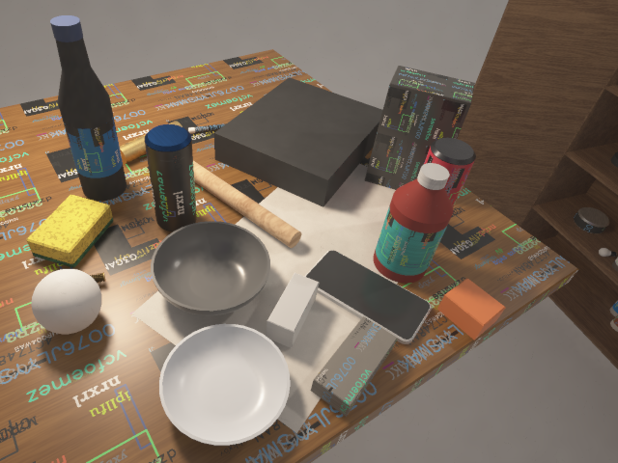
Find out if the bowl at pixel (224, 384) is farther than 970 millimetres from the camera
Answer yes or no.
no
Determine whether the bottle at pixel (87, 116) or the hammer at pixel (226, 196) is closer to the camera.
bottle
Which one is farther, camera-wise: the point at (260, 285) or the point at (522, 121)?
point at (522, 121)
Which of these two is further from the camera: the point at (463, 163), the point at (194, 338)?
point at (463, 163)
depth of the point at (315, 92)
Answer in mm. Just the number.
803
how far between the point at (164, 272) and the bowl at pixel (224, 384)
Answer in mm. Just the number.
151
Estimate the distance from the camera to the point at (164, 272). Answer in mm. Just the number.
528
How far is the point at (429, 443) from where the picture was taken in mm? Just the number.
1127
